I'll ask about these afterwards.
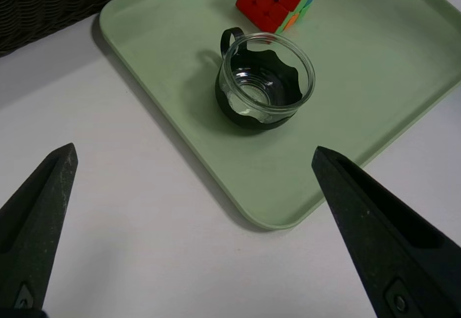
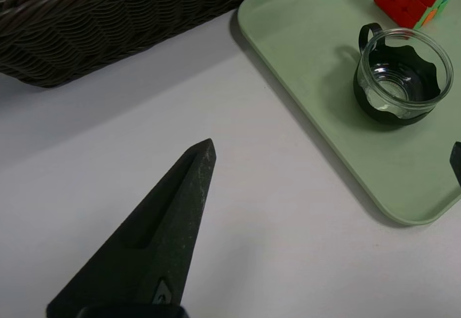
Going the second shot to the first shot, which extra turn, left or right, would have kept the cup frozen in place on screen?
left
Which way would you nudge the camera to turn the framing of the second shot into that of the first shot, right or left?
right
